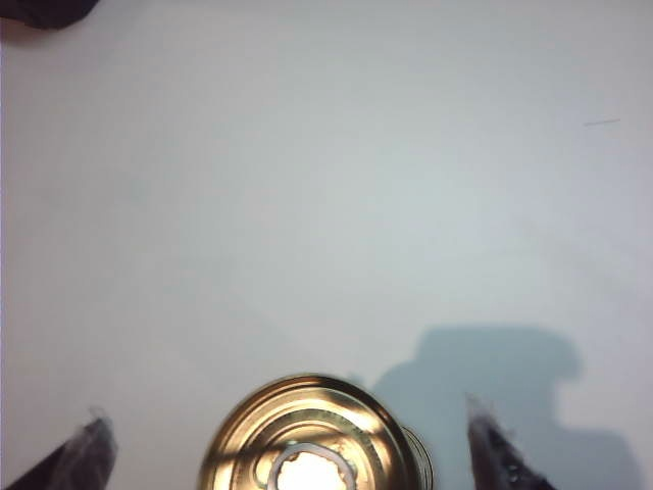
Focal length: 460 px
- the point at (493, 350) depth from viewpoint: 11 in
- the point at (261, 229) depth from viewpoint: 14 in
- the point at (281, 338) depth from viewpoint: 13 in
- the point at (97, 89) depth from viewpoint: 19 in
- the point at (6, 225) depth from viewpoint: 18 in
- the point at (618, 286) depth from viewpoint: 11 in
